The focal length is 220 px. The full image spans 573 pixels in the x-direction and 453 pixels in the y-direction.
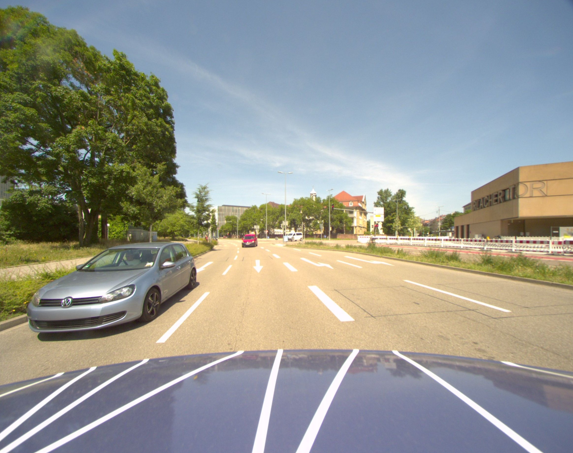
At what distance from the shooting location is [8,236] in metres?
19.6

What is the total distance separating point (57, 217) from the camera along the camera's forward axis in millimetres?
23435

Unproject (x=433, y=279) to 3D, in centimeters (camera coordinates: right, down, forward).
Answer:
(518, 190, 800)

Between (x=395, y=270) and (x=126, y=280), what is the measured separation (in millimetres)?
9929

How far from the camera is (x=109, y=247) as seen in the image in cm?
1954

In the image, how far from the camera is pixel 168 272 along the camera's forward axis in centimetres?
468

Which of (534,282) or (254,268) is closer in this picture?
(534,282)

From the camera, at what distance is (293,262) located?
13.7m

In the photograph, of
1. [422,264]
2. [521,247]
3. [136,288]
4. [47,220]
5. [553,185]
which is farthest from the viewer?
[47,220]

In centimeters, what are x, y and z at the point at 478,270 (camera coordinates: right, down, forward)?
(759, 176, 903)

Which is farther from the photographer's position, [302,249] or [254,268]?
[302,249]

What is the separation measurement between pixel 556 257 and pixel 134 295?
2421 cm

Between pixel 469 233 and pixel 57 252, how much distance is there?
47654mm

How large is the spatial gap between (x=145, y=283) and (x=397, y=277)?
27.0 ft

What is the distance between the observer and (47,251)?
15212mm

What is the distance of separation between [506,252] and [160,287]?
84.5 ft

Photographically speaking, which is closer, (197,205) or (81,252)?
(81,252)

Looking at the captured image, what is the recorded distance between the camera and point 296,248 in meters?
25.8

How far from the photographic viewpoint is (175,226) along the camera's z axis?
175ft

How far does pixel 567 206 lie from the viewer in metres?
20.2

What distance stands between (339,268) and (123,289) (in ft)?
29.4

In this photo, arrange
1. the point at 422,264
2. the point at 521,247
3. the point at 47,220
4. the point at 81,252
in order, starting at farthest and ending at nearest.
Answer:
1. the point at 47,220
2. the point at 521,247
3. the point at 81,252
4. the point at 422,264

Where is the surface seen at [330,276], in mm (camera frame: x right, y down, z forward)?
(1725, 2006, 8906)
